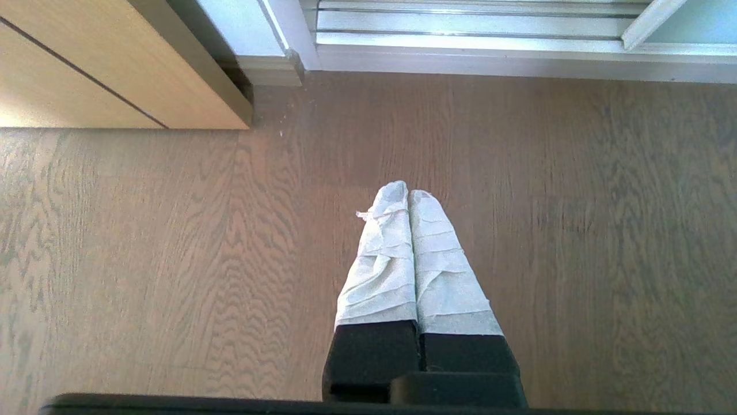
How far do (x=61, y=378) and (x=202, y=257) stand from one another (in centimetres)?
30.7

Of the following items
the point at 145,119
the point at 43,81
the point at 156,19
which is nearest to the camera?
the point at 156,19

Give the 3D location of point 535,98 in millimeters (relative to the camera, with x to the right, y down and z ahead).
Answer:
(292, -201, 660)

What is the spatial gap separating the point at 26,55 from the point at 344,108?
431 millimetres

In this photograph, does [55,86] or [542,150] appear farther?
[542,150]

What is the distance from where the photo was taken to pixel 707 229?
1.998ft

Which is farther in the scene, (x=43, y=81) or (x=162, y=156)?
(x=162, y=156)

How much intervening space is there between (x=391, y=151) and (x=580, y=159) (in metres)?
0.325

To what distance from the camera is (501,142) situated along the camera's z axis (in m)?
0.649

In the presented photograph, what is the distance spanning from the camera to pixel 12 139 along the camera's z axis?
2.251ft

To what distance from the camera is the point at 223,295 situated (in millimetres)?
623

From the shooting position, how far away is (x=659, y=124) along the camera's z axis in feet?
2.106

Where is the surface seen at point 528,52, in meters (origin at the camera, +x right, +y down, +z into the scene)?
(0.257, -0.259, 0.603)

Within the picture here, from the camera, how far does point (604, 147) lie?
0.639 m

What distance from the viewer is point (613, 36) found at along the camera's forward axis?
0.582 metres

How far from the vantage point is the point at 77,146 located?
0.680 m

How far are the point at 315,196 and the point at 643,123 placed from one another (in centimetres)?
58.4

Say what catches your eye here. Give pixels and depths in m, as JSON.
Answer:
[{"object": "wood-grain floor", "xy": [143, 242], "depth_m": 0.645}]
